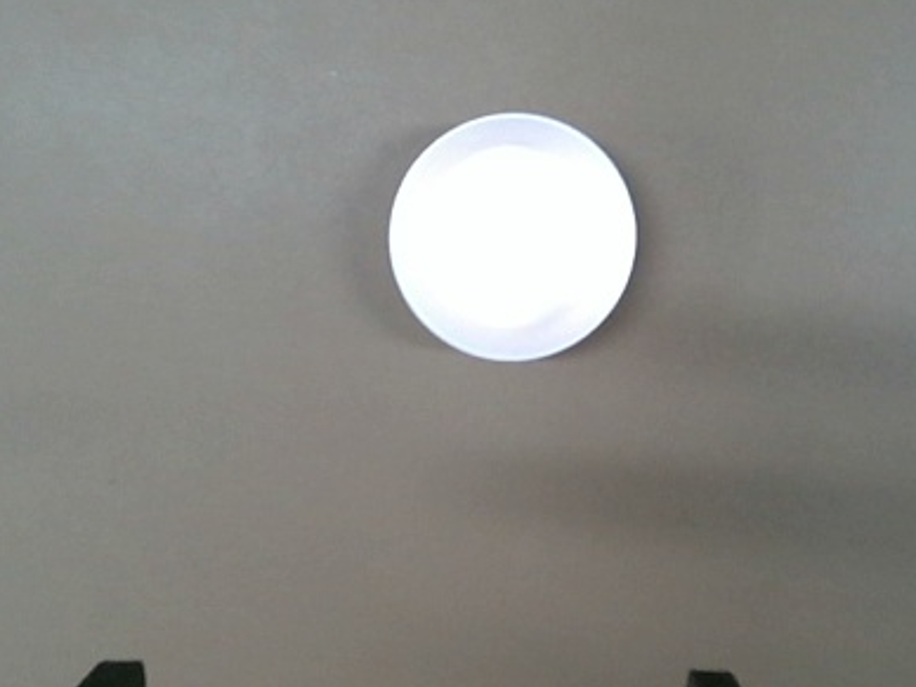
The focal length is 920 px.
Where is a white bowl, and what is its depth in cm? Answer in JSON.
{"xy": [511, 225], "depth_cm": 48.6}
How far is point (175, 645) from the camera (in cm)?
53.4
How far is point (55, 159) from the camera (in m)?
0.492
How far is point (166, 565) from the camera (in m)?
0.526
